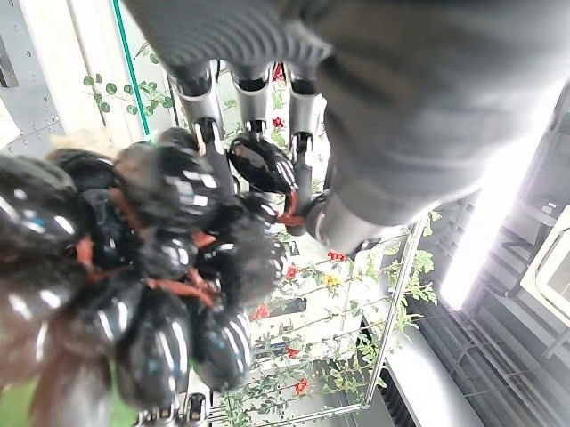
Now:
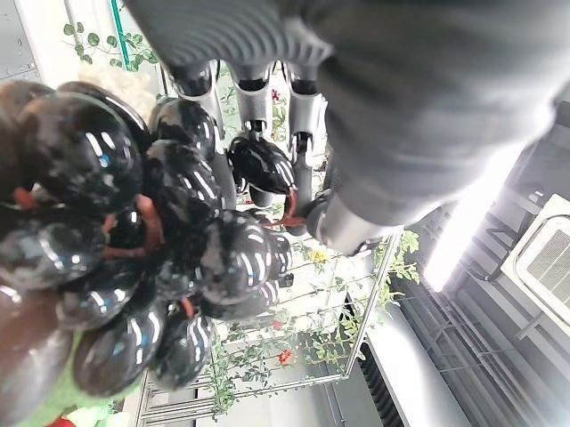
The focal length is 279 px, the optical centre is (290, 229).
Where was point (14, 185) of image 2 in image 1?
moved
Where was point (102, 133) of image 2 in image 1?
moved
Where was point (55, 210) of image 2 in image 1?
moved
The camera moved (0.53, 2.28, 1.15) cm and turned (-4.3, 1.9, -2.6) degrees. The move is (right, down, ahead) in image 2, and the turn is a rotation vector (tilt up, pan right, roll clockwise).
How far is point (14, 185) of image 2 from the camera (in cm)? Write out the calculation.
Same point in image 1: it moved, so can't triangulate
Depth: about 7.7 cm
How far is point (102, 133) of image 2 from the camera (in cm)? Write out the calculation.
Same point in image 1: it moved, so can't triangulate
Depth: about 8.0 cm
